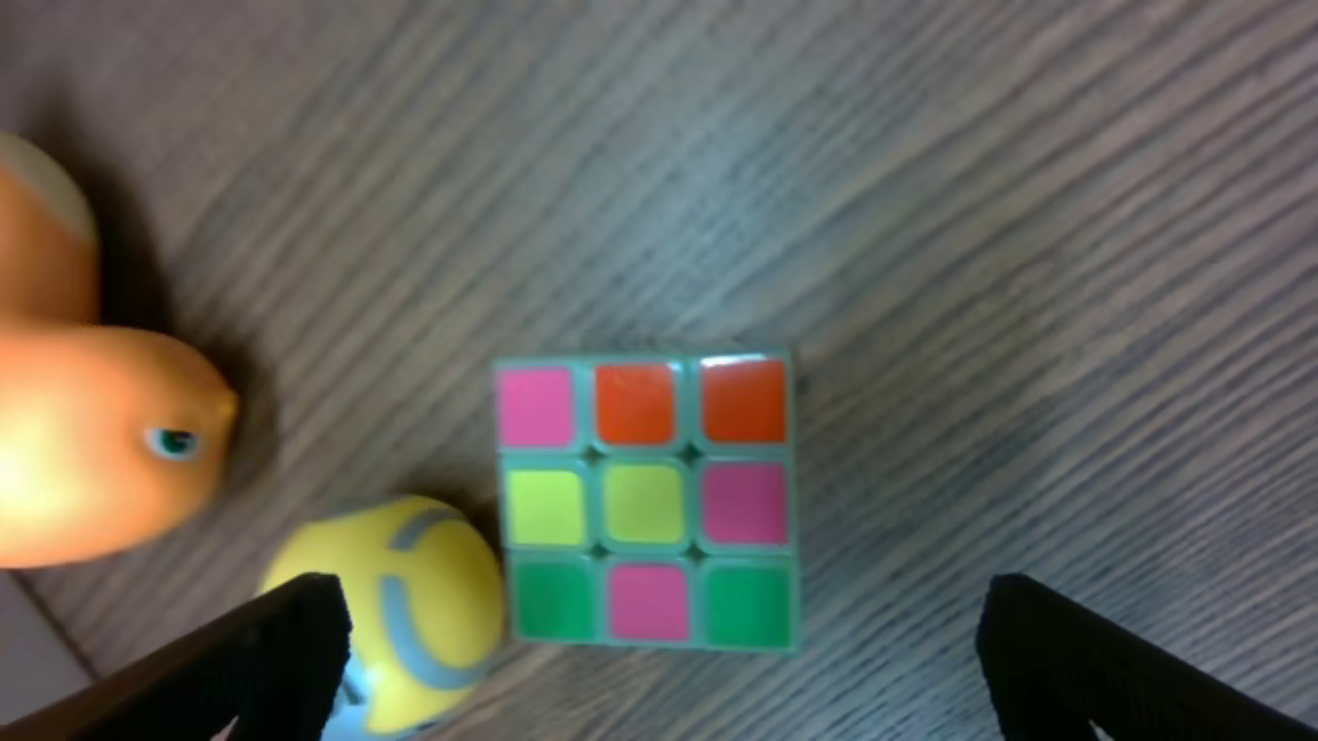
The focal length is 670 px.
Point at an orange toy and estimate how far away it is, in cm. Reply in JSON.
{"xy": [116, 400], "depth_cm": 16.0}
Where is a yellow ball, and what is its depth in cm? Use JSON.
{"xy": [404, 552], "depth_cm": 15.1}
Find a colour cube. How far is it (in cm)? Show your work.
Pixel: (647, 482)
Edge pixels: (502, 508), (793, 500)
Span in the image = √((793 - 502)² + (508 - 500)²) = 291 px
Physical span ≈ 5.5 cm
Distance = focal length × physical span / span in the image = 670 × 5.5 / 291 = 12.7 cm
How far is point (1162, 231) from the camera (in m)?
0.15
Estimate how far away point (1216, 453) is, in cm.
15.4
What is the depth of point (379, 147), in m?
0.19
